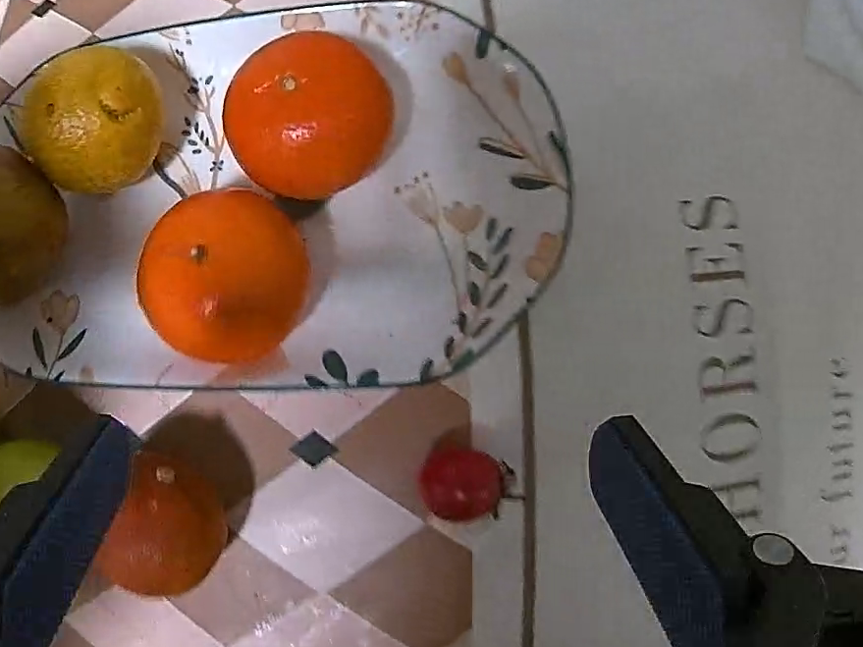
[request] Which horizontal direction in the image must a gripper holding the orange located at (310,111) go to deliver it to the lemon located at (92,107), right or left?
[reply] left
[request] If columns are counted from the image's right edge, is the orange located at (310,111)'s column number minus the lemon's negative or positive?
[reply] negative
